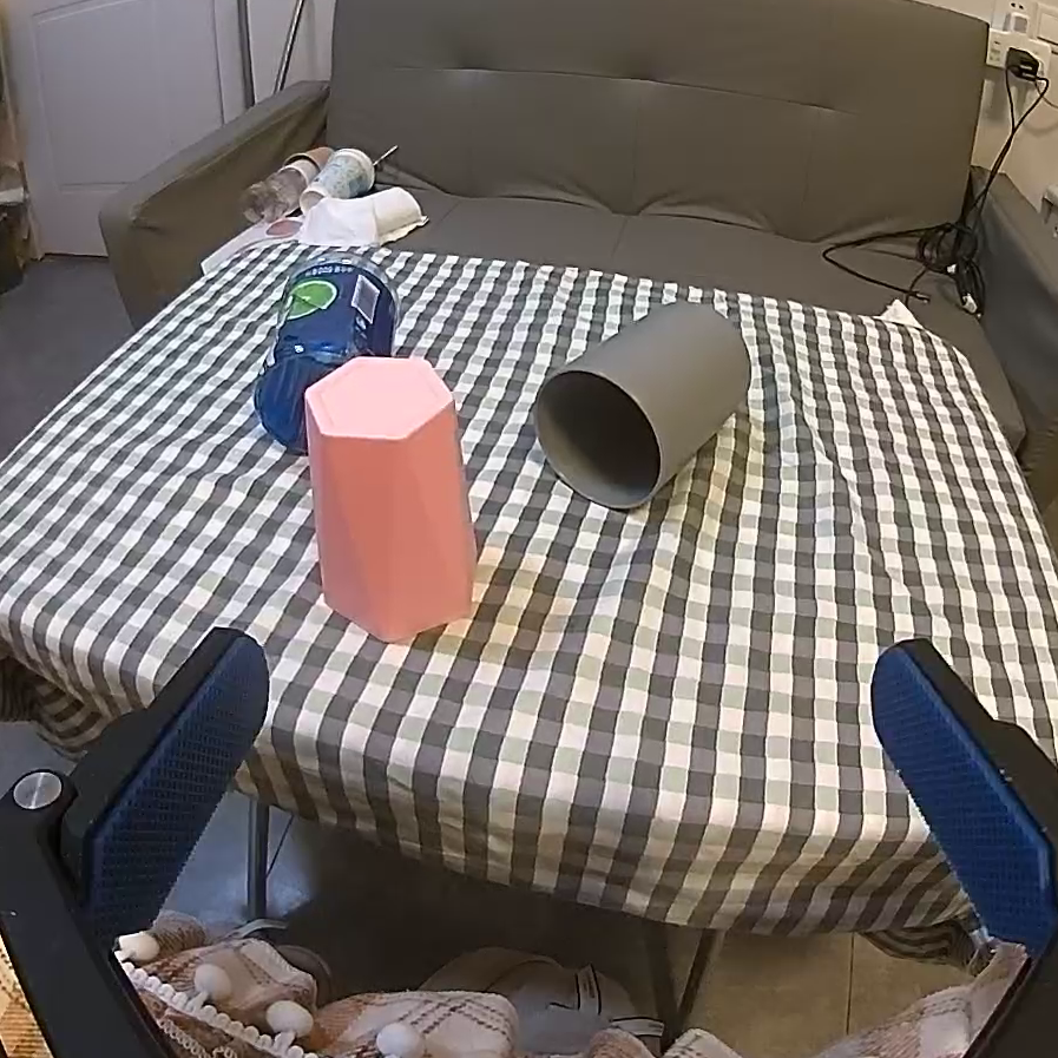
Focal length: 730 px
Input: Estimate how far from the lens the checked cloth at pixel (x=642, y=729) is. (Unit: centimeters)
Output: About 24.7 centimeters.
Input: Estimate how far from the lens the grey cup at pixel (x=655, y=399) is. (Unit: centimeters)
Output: About 30.7 centimeters.
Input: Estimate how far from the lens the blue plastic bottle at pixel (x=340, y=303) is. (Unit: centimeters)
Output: About 35.4 centimeters.
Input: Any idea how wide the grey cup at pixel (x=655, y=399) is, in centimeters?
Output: About 6.6 centimeters.
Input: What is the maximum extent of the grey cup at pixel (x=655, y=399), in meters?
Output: About 0.114 meters.
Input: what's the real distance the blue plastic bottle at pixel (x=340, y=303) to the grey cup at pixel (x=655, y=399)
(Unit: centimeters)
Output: About 16.8 centimeters.
